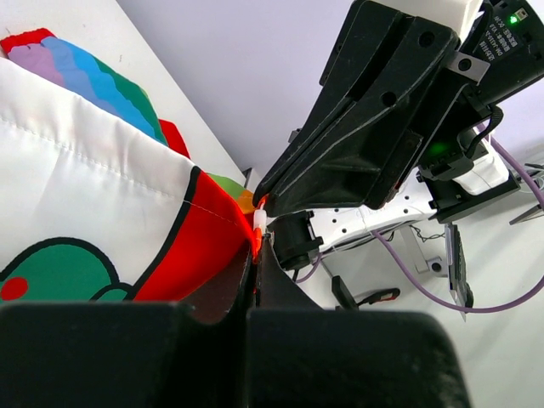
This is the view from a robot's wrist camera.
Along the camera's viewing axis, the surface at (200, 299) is 8 cm out.
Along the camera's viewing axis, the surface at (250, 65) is 68 cm out.
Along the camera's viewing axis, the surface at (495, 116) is 28 cm out.
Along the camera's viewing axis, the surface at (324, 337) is 3 cm out.
